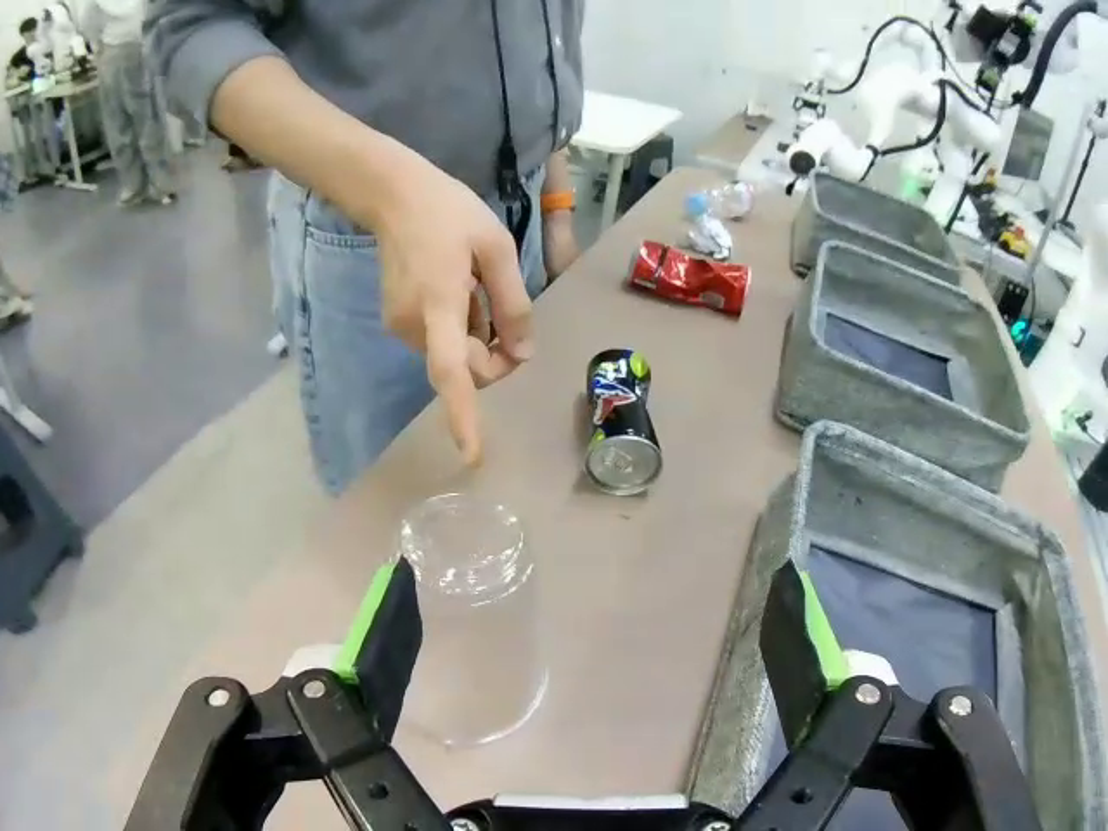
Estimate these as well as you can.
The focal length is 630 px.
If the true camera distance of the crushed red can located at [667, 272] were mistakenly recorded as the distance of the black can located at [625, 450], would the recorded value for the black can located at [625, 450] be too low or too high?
too high

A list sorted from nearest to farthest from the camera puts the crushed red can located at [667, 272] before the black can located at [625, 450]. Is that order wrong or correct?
wrong

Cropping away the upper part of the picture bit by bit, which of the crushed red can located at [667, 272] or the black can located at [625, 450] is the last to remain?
the black can

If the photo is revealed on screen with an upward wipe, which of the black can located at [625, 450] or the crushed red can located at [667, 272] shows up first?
the black can

